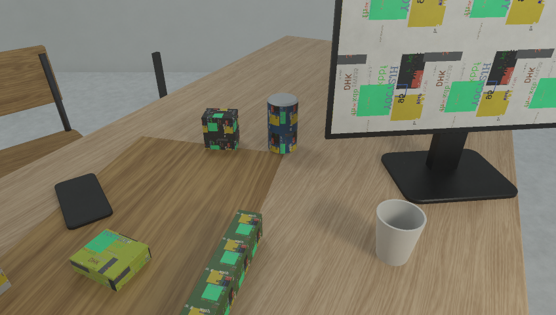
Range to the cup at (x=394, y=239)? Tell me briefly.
498 mm.
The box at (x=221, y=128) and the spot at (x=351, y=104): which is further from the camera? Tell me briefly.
I'd go with the box at (x=221, y=128).
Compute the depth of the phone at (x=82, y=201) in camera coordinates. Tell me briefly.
About 647 mm from the camera.
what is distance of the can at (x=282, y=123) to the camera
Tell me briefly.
Roughly 752 mm.
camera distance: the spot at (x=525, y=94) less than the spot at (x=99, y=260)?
nope
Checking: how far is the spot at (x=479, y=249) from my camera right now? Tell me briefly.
It's 560 mm away.
